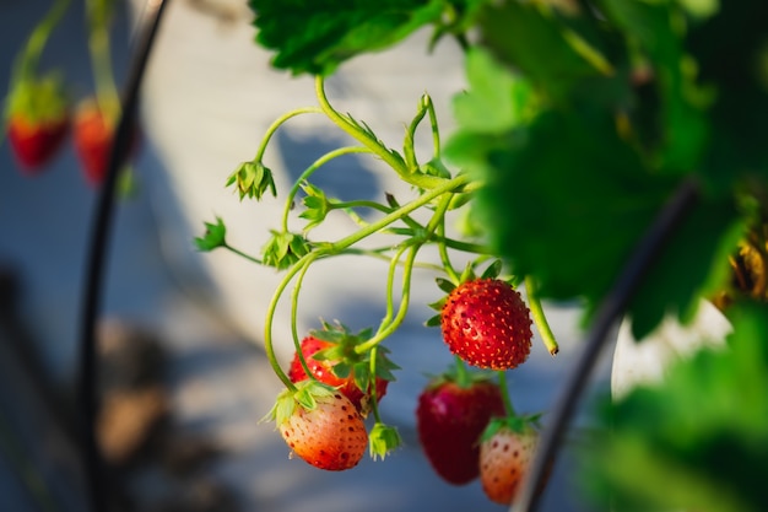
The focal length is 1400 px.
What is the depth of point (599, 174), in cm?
31.0
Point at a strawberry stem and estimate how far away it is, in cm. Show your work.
Pixel: (271, 318)
Endpoints: (277, 377), (303, 256)
Apparent size = sqrt((303 - 277)^2 + (377 - 256)^2) = 124 px
True size ≈ 3.5 cm
Distance = focal length * true size / apparent size = 1400 * 3.5 / 124 = 39.5 cm
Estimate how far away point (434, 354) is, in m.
0.679
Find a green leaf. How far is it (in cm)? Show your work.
Pixel: (591, 215)
Endpoints: (452, 154), (721, 281)
Apparent size = sqrt((721 - 452)^2 + (281 - 154)^2) = 297 px
True size ≈ 6.7 cm
Distance = focal length * true size / apparent size = 1400 * 6.7 / 297 = 31.6 cm
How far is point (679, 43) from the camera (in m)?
0.299
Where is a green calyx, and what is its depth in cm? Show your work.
Pixel: (352, 356)
Endpoints: (312, 330), (394, 380)
Apparent size = sqrt((394 - 312)^2 + (380 - 330)^2) = 96 px
True size ≈ 2.9 cm
Distance = focal length * true size / apparent size = 1400 * 2.9 / 96 = 42.3 cm
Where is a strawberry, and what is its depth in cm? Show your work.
Pixel: (455, 424)
Endpoints: (445, 480), (465, 372)
Apparent size = sqrt((465 - 445)^2 + (480 - 372)^2) = 110 px
True size ≈ 3.9 cm
Distance = focal length * true size / apparent size = 1400 * 3.9 / 110 = 49.6 cm
